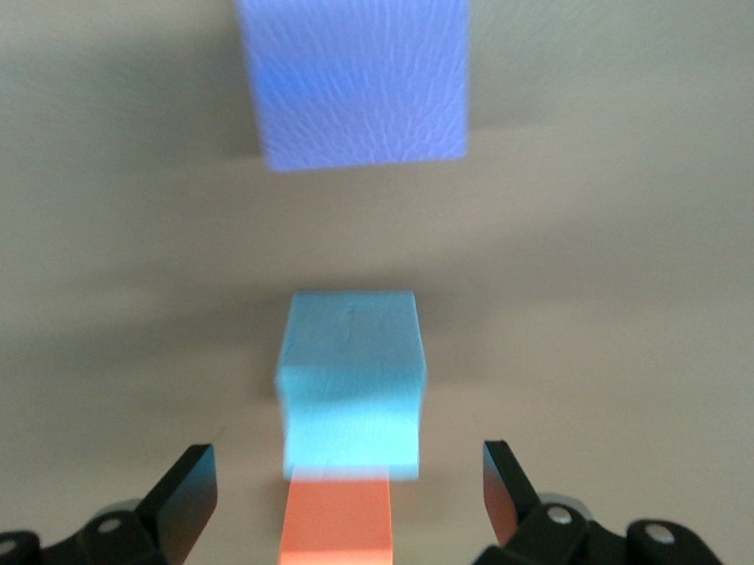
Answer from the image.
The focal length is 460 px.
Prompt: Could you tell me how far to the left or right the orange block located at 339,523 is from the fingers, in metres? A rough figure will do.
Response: Left 0.01 metres.

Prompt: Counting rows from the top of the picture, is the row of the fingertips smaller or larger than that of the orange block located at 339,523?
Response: Smaller.

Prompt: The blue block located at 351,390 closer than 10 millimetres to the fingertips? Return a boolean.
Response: False

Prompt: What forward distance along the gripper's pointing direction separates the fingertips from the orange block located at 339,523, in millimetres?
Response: 90 millimetres.

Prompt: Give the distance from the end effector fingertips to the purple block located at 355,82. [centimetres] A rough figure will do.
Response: 12 centimetres.

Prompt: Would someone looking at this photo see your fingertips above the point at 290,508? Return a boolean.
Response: True.

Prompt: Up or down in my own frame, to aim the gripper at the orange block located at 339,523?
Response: Down.

